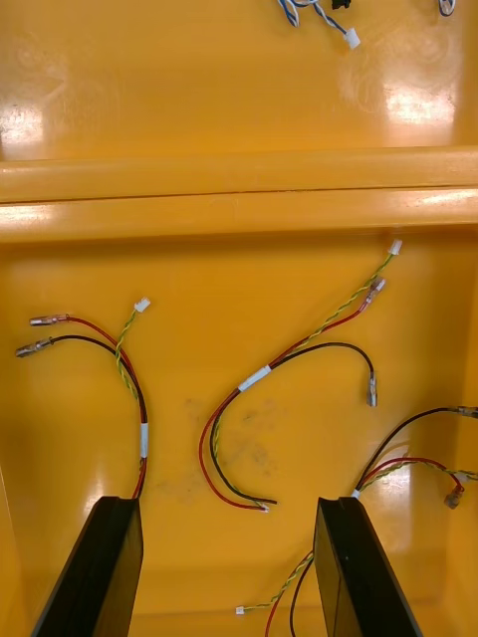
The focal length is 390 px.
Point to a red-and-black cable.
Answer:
(254, 379)

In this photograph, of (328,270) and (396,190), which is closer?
(396,190)

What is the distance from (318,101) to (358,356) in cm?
14.7

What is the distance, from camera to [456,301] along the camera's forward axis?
0.773 ft

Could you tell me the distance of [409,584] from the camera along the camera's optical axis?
0.933 feet

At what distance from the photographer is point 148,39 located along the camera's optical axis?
7.77 inches

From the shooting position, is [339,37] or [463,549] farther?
[463,549]

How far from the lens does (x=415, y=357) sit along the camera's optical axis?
0.797 ft

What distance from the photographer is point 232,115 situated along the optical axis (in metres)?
0.207

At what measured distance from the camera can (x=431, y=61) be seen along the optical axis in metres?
0.204

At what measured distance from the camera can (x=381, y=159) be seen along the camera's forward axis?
155 mm

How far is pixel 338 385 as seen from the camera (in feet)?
0.804

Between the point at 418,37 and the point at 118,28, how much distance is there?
0.154 meters

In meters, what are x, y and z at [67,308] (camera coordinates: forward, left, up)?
(0.228, 0.095, 0.006)

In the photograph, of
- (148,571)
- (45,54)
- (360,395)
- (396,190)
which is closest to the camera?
(396,190)

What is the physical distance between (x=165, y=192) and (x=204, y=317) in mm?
92

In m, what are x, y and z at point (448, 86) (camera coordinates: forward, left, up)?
(0.207, -0.116, 0.124)

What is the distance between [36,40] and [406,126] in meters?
0.198
